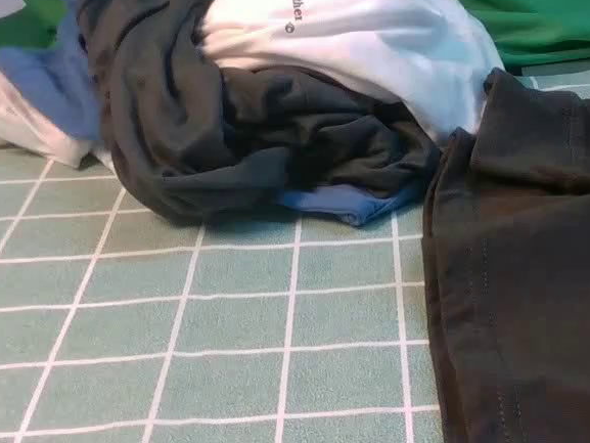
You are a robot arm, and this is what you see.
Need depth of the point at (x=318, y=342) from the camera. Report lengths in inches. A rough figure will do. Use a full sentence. From where the picture was taken, the point at (x=318, y=342) is about 15 inches away.
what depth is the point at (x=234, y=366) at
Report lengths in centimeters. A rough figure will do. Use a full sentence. The point at (x=234, y=366) sits 38 centimeters from the camera.
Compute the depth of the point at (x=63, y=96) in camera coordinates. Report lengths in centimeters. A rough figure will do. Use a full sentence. In this image, the depth of the point at (x=63, y=96) is roughly 53 centimeters.
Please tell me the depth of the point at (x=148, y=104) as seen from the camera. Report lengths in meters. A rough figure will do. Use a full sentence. In this image, the depth of the point at (x=148, y=104) is roughly 0.45 meters.
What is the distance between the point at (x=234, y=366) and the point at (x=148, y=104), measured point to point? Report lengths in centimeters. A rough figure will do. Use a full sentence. The distance from the point at (x=234, y=366) to the point at (x=148, y=104) is 14 centimeters.
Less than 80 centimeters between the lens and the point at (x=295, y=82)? yes
